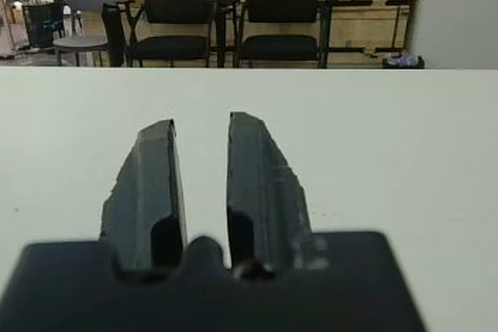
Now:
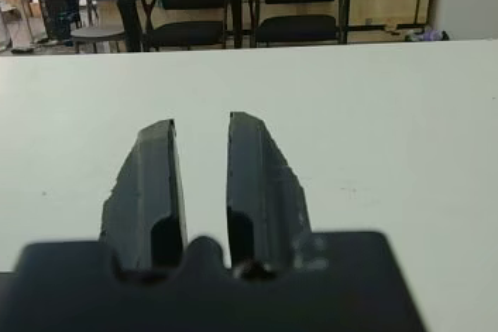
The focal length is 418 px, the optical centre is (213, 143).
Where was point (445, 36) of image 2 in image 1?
[420, 60]
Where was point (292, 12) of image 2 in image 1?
[275, 31]
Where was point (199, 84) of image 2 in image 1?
[180, 102]
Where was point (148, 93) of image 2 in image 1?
[129, 110]
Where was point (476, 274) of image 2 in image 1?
[437, 303]
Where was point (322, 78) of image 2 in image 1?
[300, 101]
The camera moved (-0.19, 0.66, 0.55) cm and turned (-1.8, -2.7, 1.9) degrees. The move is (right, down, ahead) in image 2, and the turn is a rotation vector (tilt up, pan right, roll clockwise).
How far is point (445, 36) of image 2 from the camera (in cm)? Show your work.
Match in image 1: (420, 60)
Lens distortion: small
With the camera's turn undone = (420, 60) rotated by (1.8, 2.7, -1.9) degrees = (444, 37)
Parallax in x = 444 - 445 = -1 px, too small to triangulate
Depth: about 237.7 cm
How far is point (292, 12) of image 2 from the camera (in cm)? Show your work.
Match in image 1: (275, 31)
Lens distortion: small
With the camera's turn undone = (275, 31) rotated by (1.8, 2.7, -1.9) degrees = (292, 13)
Parallax in y = 13 - 12 = 1 px, too small to triangulate
Depth: about 241.8 cm
